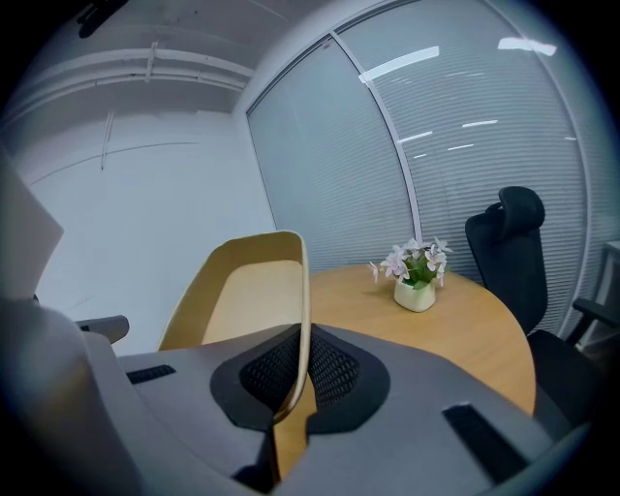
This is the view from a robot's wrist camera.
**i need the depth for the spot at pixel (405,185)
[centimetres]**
62

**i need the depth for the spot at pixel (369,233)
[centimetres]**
81

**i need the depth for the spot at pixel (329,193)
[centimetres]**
88

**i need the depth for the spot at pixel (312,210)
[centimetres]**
99

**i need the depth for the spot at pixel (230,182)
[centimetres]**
117

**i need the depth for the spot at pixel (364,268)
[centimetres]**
76

